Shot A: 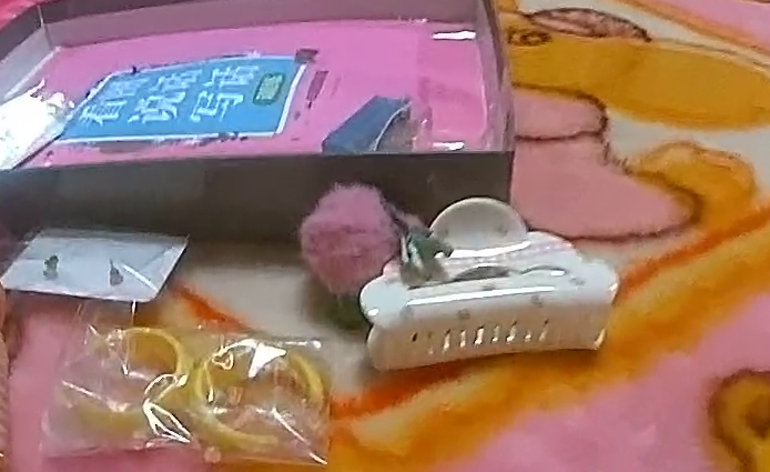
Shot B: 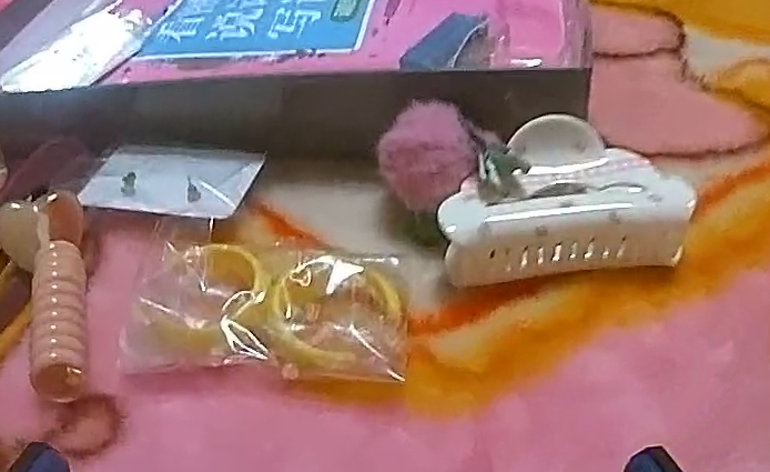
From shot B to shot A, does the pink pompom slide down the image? yes
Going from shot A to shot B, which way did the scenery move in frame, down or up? up
